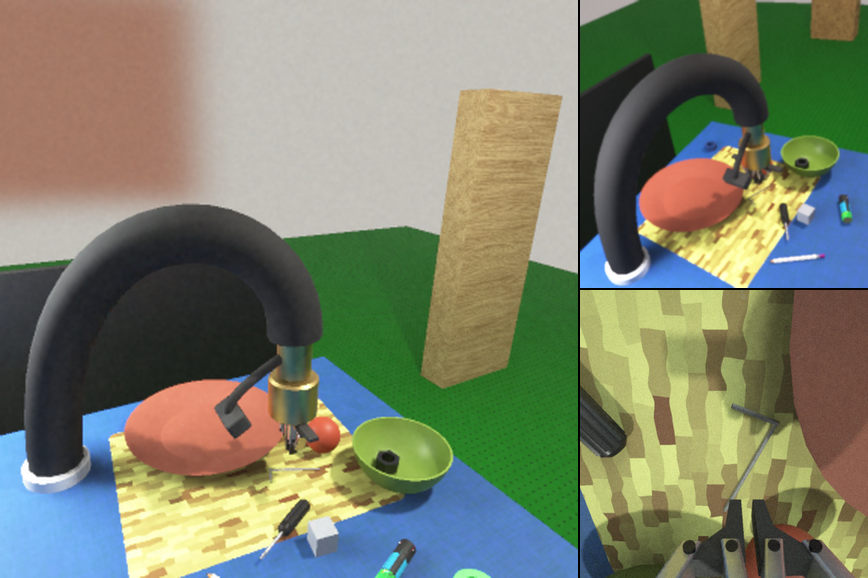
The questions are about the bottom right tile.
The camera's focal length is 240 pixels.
<question>Range to the spot at 723,346 in cm? Leave out the unit.</question>
<answer>11.1</answer>
<question>Range to the spot at 604,551 in cm? Leave out the unit.</question>
<answer>19.5</answer>
<question>Range to the spot at 814,314 in cm? Leave out the unit.</question>
<answer>8.4</answer>
<question>Range to the hex key @ 758,450 in cm? Leave out the unit.</question>
<answer>13.7</answer>
<question>Range to the spot at 839,307 in cm? Leave out the unit.</question>
<answer>8.6</answer>
<question>Range to the spot at 710,495 in cm? Leave out the unit.</question>
<answer>16.0</answer>
